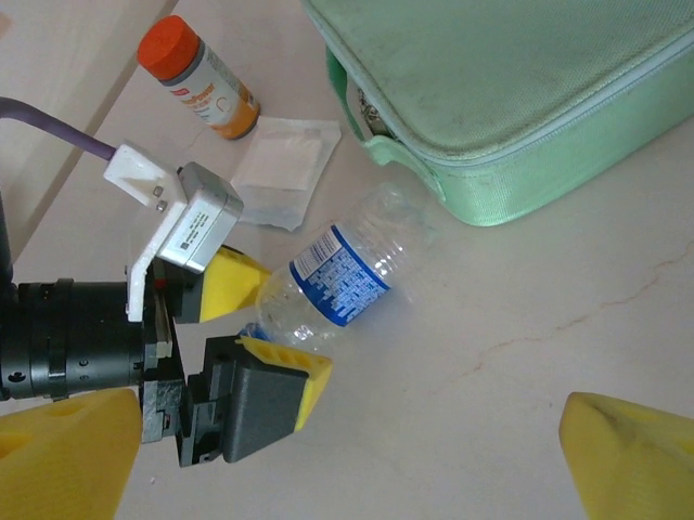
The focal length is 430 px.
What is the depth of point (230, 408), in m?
0.194
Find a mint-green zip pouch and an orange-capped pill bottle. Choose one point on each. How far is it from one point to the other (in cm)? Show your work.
Mint-green zip pouch: pixel (510, 98), depth ~ 21.2 cm
Orange-capped pill bottle: pixel (201, 79), depth ~ 36.1 cm
Offset across the image ~ 21.8 cm
Depth offset = 36.1 - 21.2 = 14.9 cm
Straight-line distance = sqrt(offset across the image**2 + depth offset**2) = sqrt(21.8**2 + 14.9**2) = 26.4 cm
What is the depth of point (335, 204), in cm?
34.8
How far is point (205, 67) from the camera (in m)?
0.359
